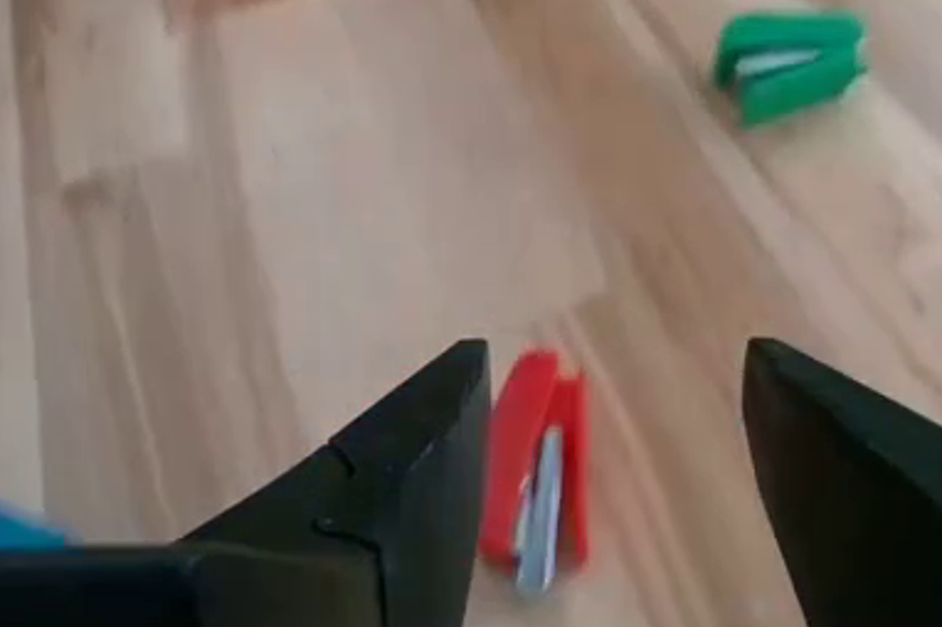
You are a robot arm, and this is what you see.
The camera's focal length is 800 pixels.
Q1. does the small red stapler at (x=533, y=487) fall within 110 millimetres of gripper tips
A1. Yes.

